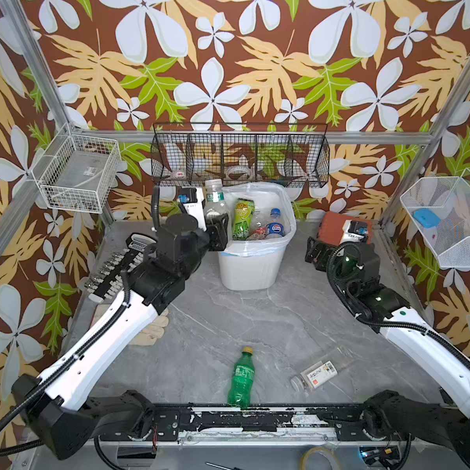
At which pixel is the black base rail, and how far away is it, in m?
(376, 421), 0.662 m
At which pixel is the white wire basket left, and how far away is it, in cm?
(76, 173), 86.3 cm
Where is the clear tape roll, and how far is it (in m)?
(235, 172), 0.998 m
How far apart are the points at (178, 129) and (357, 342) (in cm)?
89.0
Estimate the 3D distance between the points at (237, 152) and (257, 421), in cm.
81.7
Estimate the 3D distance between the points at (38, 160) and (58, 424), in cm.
71.3
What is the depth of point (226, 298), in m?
1.00
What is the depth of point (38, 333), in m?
0.82
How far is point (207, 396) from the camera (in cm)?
80.7
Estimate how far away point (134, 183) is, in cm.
111.1
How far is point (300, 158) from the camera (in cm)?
99.3
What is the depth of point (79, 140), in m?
0.92
